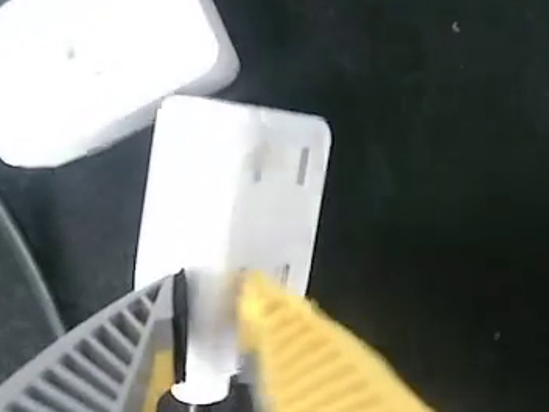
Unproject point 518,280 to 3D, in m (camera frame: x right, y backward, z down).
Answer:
(0.043, -0.130, 0.013)

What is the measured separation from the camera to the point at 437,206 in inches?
5.13

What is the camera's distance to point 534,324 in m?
0.13

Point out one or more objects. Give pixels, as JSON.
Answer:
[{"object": "white rectangular plastic outlet socket", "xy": [237, 187]}]

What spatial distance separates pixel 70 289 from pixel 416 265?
0.07 meters

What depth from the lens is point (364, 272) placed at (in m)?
0.13

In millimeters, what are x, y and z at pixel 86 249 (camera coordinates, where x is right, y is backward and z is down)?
(-38, -140, 9)

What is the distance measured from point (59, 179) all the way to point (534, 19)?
0.304ft

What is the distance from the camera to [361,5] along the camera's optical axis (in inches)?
5.05

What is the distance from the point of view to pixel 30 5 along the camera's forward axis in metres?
0.12

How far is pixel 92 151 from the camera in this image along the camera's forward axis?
135 mm

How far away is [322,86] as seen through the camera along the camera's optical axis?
0.13 m

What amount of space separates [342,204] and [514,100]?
35 mm

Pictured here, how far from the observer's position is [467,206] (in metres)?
0.13

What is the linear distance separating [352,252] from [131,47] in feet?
0.18

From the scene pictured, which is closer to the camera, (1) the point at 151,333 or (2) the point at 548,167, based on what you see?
(1) the point at 151,333

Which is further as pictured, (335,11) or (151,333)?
(335,11)
